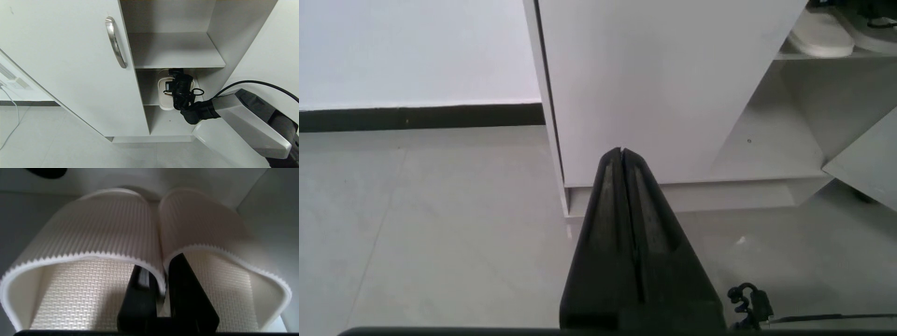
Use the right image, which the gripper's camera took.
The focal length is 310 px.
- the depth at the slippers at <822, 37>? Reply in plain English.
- Maybe 36.6cm.
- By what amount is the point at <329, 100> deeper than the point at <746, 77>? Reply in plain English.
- Looks like 30.9cm.
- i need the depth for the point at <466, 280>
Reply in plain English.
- It's about 55.2cm away.
